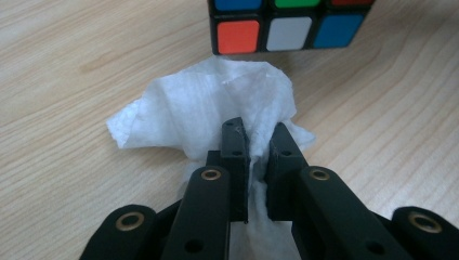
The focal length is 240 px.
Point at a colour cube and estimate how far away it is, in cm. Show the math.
Location: (256, 25)
Edges: (210, 27), (358, 27)
Size in the image = 358 - 210 = 148 px
Actual size ≈ 5.8 cm
Depth = focal length · actual size / size in the image = 240 · 5.8 / 148 = 9.4 cm
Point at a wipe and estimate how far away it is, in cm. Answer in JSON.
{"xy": [198, 112], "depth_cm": 8.6}
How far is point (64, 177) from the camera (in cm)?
10.8
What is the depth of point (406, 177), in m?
0.109
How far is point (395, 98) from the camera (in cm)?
12.7
